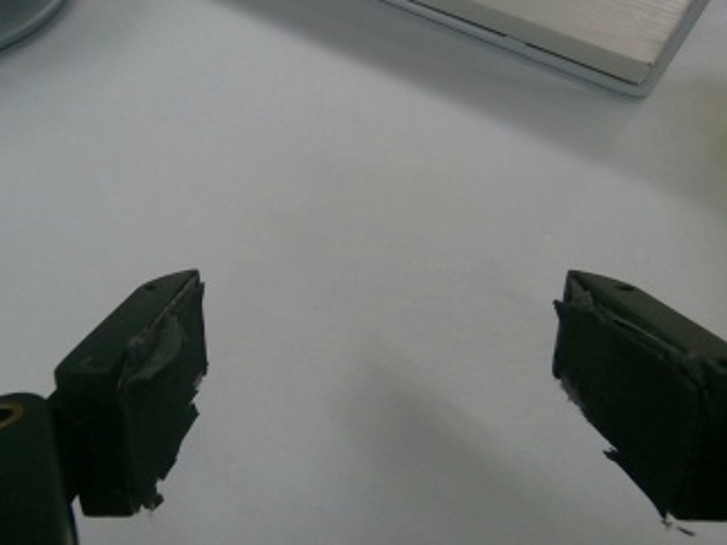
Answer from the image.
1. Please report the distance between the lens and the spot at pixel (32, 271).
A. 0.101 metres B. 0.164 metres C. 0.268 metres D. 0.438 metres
B. 0.164 metres
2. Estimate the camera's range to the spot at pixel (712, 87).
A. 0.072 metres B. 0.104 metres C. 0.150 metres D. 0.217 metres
D. 0.217 metres
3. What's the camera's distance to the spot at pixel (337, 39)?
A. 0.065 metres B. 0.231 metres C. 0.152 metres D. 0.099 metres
B. 0.231 metres
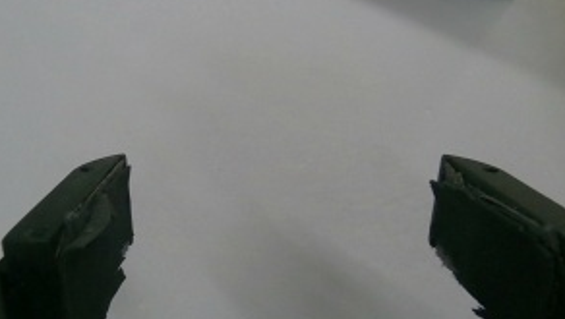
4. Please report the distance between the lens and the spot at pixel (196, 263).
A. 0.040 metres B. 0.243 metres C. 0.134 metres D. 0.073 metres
C. 0.134 metres
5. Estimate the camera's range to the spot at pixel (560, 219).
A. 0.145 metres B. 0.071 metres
B. 0.071 metres
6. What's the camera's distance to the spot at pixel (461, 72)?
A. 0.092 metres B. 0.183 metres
B. 0.183 metres
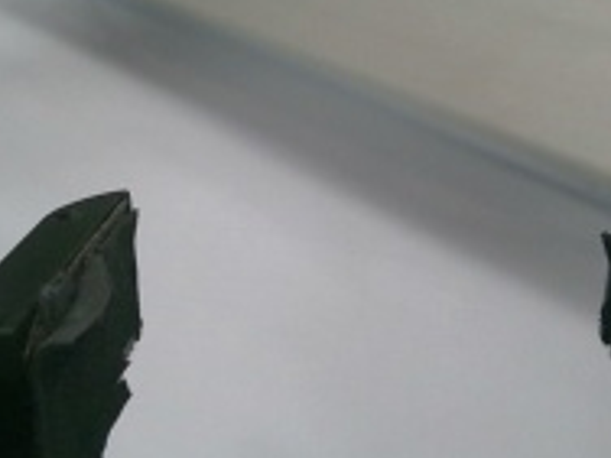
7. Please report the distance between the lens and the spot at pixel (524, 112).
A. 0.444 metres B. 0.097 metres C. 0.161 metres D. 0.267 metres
D. 0.267 metres
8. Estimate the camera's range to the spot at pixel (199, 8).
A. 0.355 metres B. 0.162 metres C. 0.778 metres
A. 0.355 metres
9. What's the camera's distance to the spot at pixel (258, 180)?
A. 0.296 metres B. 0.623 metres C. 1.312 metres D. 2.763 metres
A. 0.296 metres
